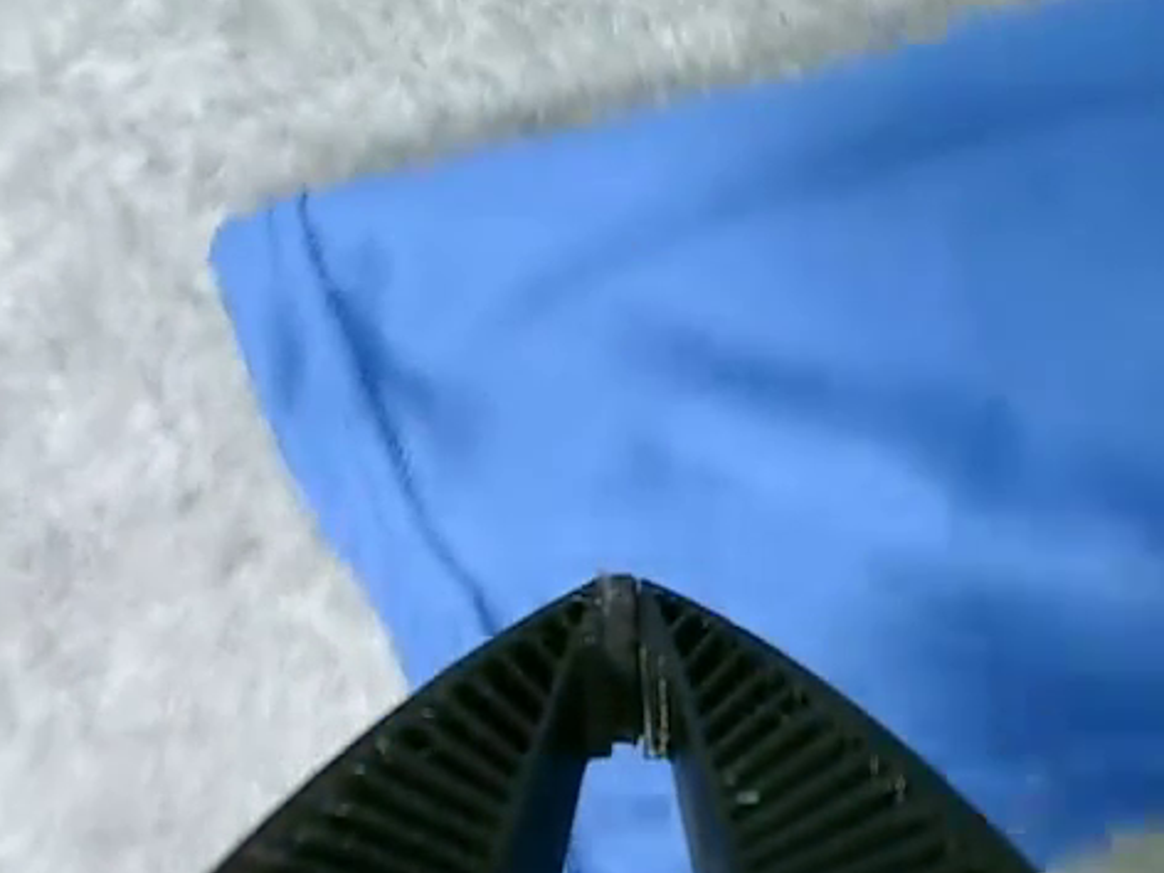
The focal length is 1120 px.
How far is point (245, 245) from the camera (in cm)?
19.3
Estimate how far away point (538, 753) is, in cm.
10.1
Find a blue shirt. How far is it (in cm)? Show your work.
Pixel: (1032, 415)
Endpoints: (851, 63), (1061, 857)
Apparent span = sqrt((1061 - 851)^2 + (857 - 63)^2) = 821 px
Real span ≈ 15.1 cm
Depth = focal length * real span / apparent span = 1120 * 15.1 / 821 = 20.6 cm
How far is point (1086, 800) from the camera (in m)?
0.208
